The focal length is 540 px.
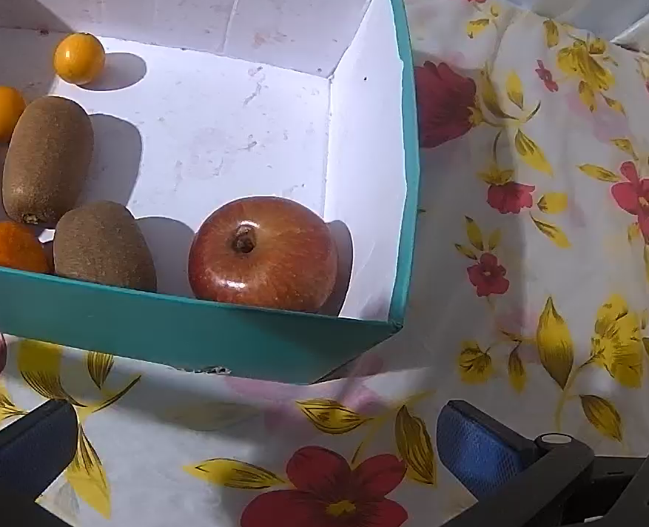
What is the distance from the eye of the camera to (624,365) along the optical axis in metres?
0.343

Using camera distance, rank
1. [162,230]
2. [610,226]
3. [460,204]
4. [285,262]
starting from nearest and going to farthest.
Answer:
[285,262], [162,230], [460,204], [610,226]

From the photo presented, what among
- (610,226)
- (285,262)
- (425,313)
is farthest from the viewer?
(610,226)

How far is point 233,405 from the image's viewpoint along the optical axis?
0.260 metres

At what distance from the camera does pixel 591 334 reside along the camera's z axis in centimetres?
34.2

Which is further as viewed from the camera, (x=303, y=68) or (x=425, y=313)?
(x=303, y=68)

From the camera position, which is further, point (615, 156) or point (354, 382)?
point (615, 156)

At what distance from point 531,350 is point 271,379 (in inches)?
6.52

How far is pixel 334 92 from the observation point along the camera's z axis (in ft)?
1.139

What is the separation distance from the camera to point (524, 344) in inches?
12.71

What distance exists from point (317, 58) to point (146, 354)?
21.4cm

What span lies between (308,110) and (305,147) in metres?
0.029

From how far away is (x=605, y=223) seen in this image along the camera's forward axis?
0.385 meters

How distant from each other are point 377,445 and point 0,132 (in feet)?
0.857

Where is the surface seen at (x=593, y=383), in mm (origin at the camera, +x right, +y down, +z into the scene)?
(180, 77, 329)

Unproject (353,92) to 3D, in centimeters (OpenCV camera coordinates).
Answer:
(1.8, -9.8, 30.8)

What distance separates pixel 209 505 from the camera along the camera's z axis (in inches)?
9.38

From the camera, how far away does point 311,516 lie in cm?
24.9

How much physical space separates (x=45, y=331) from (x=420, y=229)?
0.216m

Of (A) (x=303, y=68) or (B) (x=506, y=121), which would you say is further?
(B) (x=506, y=121)

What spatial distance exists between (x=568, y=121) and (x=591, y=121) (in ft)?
0.108

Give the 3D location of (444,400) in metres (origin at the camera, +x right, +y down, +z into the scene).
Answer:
(0.067, 0.074, 0.293)

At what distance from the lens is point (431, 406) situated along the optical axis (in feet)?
0.950
